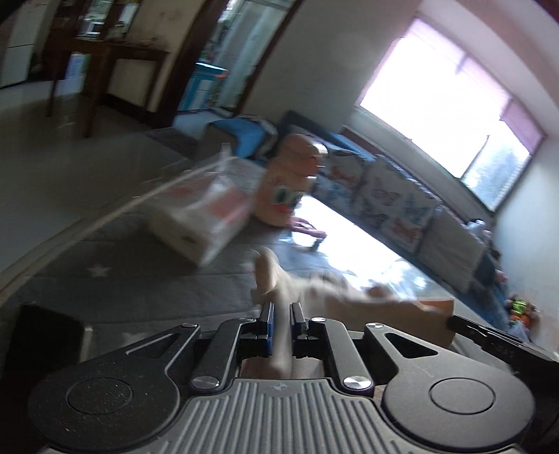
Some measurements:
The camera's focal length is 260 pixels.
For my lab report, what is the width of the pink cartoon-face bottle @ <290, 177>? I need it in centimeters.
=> roughly 7 cm
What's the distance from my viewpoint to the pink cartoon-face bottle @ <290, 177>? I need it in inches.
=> roughly 15 in
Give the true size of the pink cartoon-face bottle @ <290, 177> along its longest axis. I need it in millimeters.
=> roughly 157 mm
